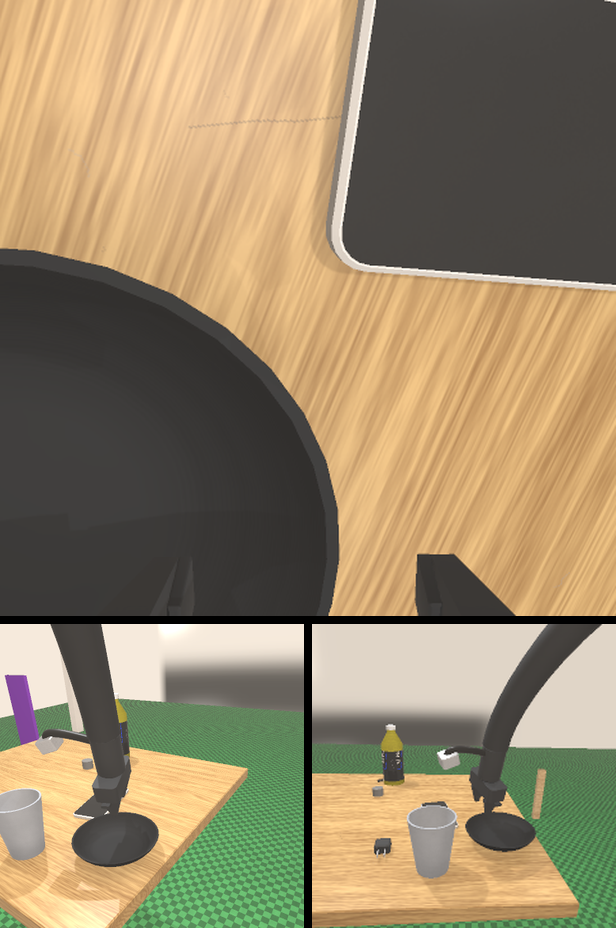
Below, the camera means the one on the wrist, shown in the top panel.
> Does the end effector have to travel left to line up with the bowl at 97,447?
yes
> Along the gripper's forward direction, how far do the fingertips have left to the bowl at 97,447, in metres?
The bowl at 97,447: 0.040m.
